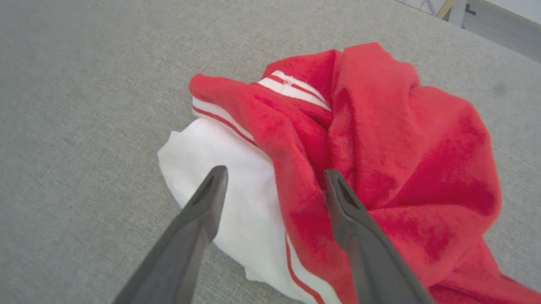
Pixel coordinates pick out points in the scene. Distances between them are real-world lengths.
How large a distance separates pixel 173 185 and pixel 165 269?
0.096m

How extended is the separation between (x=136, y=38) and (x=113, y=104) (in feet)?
0.226

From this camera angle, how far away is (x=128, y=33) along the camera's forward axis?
0.211m

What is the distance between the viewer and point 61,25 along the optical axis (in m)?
0.213

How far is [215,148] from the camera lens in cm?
14.4

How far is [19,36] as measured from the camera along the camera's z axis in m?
0.207

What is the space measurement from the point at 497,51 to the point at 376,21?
124mm

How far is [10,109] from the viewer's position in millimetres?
181

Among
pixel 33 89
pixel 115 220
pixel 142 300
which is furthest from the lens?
pixel 33 89

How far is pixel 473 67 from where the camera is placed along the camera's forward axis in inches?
8.69

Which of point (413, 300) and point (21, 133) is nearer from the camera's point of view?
point (413, 300)

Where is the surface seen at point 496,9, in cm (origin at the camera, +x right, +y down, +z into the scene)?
(68.7, -43.4, 71.0)

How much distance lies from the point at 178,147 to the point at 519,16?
1.050 m

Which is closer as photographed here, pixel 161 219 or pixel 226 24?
pixel 161 219

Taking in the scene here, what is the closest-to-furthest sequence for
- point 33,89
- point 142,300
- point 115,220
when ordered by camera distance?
point 142,300 < point 115,220 < point 33,89

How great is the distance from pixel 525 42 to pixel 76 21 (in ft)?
3.717

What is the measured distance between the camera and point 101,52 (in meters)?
0.202

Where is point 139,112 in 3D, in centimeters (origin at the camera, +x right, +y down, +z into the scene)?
(-10.0, -3.0, 18.2)

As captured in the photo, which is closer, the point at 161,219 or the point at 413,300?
the point at 413,300

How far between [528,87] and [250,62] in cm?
25.7

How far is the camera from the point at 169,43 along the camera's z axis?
0.208 m

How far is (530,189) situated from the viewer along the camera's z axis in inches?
6.88

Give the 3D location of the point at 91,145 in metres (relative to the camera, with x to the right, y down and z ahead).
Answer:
(-0.131, -0.004, 0.172)
